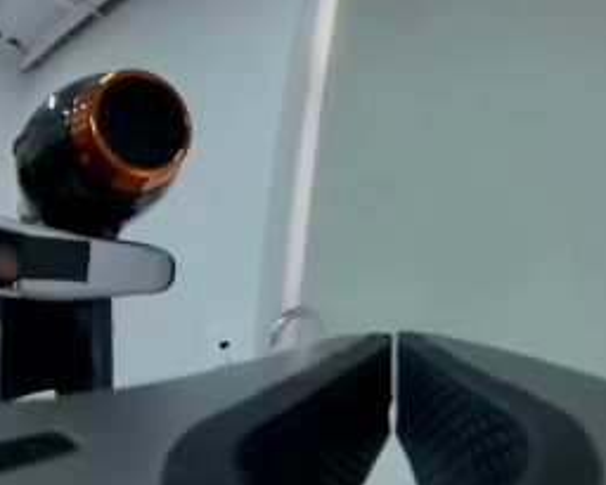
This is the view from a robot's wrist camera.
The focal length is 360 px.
pixel of the hair dryer = 105,143
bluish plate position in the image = not in this picture
